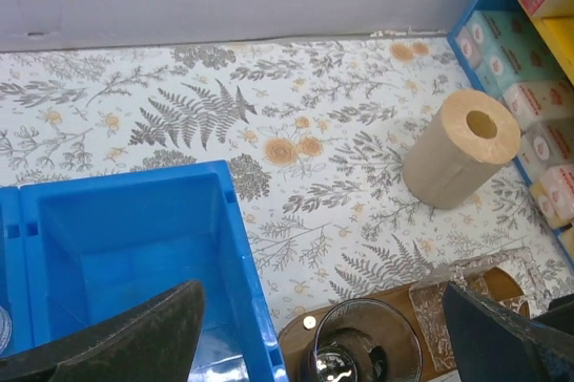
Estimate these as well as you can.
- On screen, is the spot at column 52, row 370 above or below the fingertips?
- Below
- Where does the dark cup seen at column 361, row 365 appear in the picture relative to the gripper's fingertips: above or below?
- Below
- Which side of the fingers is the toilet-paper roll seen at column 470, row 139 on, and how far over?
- 15.6 cm right
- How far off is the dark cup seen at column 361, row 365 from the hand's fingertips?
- About 23.0 cm
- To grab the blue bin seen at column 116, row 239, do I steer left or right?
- Left
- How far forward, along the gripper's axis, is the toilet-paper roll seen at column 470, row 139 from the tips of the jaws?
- About 29.7 cm
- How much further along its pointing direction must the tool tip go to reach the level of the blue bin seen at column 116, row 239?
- About 16.6 cm
